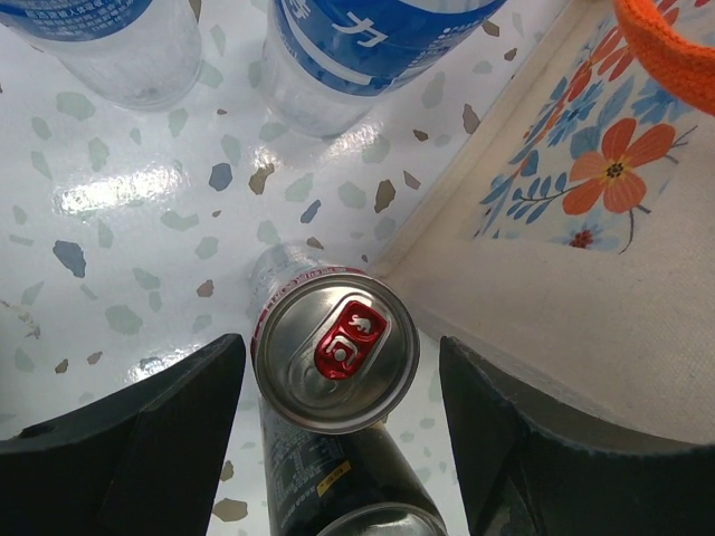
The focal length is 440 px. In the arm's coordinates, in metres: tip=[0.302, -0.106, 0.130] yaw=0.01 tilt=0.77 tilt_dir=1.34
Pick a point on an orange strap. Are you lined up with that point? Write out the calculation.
Orange strap: at (682, 64)
Spot straight below the gripper: (340, 343)
Error right in the picture ≈ 0.079 m
Error up in the picture ≈ 0.080 m
Picture right, in the arm's axes = (cos(yaw), sin(yaw)) = (cos(0.01), sin(0.01)) = (1.000, 0.010)
Picture up, in the arm's axes = (-sin(yaw), cos(yaw)) = (-0.010, 1.000)
Move = error right · picture right + error up · picture up = 0.079 · (1.000, 0.010) + 0.080 · (-0.010, 1.000) = (0.078, 0.081) m
Target = tip + move = (0.302, -0.106) + (0.078, 0.081) = (0.380, -0.025) m
Length of the move = √(0.078² + 0.081²) = 0.112 m
Lined up (within 0.02 m)? 0.112 ≥ 0.02, so no
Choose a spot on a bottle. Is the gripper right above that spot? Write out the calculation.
Bottle: at (132, 50)
Spot straight below the gripper: (340, 343)
Error right in the picture ≈ -0.070 m
Error up in the picture ≈ 0.103 m
Picture right, in the arm's axes = (cos(yaw), sin(yaw)) = (cos(0.01), sin(0.01)) = (1.000, 0.010)
Picture up, in the arm's axes = (-sin(yaw), cos(yaw)) = (-0.010, 1.000)
Move = error right · picture right + error up · picture up = -0.070 · (1.000, 0.010) + 0.103 · (-0.010, 1.000) = (-0.071, 0.102) m
Target = tip + move = (0.302, -0.106) + (-0.071, 0.102) = (0.231, -0.004) m
Length of the move = √((-0.071)² + 0.102²) = 0.124 m
Lined up (within 0.02 m)? 0.124 ≥ 0.02, so no
